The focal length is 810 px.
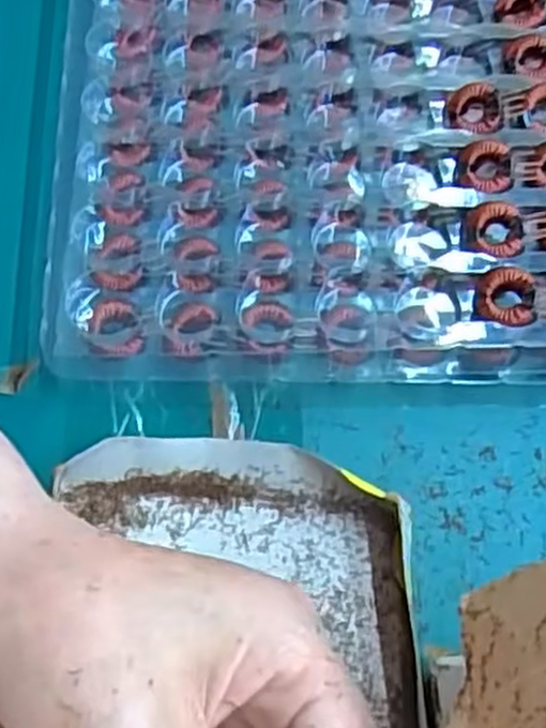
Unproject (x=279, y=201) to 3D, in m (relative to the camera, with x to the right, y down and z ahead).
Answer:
(0.004, -0.076, 0.377)

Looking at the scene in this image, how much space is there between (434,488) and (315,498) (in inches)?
2.07

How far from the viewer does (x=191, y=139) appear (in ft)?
1.268

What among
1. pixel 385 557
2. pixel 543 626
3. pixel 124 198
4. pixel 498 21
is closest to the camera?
pixel 543 626

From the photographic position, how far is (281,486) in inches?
13.50

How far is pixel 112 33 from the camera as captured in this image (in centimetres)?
40.3

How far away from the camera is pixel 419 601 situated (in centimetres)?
33.5

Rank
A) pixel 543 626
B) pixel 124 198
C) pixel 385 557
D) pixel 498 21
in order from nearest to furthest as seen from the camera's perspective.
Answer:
pixel 543 626, pixel 385 557, pixel 124 198, pixel 498 21

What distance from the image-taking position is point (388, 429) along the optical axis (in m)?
0.362

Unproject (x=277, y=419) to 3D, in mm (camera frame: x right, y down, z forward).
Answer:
(3, 24, 363)

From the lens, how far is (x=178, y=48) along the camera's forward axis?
0.403m

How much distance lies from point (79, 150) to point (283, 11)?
0.435 ft

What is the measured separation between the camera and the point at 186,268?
363mm

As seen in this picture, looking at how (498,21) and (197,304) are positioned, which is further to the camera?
(498,21)

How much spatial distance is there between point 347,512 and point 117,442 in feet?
0.327

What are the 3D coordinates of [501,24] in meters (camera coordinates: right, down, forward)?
(0.118, -0.175, 0.410)

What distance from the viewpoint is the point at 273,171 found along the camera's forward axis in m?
0.388

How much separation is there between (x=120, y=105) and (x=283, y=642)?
0.917 ft

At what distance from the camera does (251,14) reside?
416mm

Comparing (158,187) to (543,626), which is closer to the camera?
(543,626)

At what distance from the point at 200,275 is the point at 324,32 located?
0.151m

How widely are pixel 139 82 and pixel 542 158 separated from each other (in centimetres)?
19.5

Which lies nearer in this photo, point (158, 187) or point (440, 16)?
point (158, 187)
